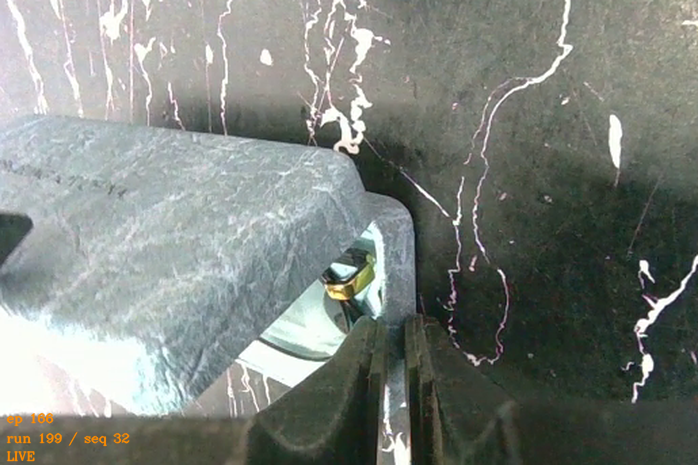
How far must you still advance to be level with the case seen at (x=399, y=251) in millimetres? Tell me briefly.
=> About 8 millimetres along the axis.
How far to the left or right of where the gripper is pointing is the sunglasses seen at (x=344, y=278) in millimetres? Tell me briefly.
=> Estimate: 11 millimetres to the left.
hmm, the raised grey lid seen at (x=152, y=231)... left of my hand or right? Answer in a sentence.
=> For the raised grey lid seen at (x=152, y=231), it's left.
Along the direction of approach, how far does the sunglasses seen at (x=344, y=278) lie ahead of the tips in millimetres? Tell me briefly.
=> 11 millimetres from the fingertips.
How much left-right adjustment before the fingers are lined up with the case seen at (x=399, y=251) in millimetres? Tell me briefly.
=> 5 millimetres to the right, roughly.
